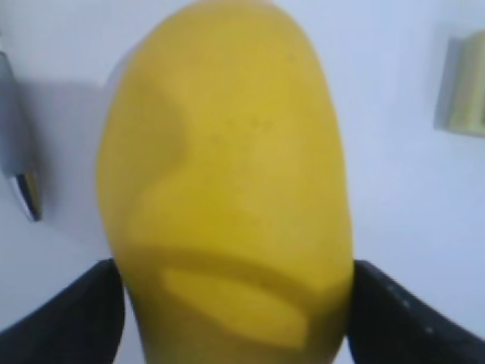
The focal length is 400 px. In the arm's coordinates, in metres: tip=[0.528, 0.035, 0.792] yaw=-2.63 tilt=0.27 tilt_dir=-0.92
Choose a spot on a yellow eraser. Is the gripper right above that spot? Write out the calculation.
Yellow eraser: pixel (467, 113)
Spot straight below the gripper: (233, 299)
Error right in the image ≈ 0.072 m
Error up in the image ≈ 0.056 m
Image right, in the arm's axes = (cos(yaw), sin(yaw)) = (cos(-2.63), sin(-2.63)) = (-0.872, -0.490)
Image up, in the arm's axes = (-sin(yaw), cos(yaw)) = (0.490, -0.872)
Move = error right * image right + error up * image up = 0.072 * (-0.872, -0.490) + 0.056 * (0.490, -0.872) = (-0.035, -0.084) m
New position = tip + move = (0.528, 0.035) + (-0.035, -0.084) = (0.493, -0.049) m
Length of the move = sqrt((-0.035)^2 + (-0.084)^2) = 0.091 m
Lined up (within 0.02 m)? 0.091 >= 0.02, so no
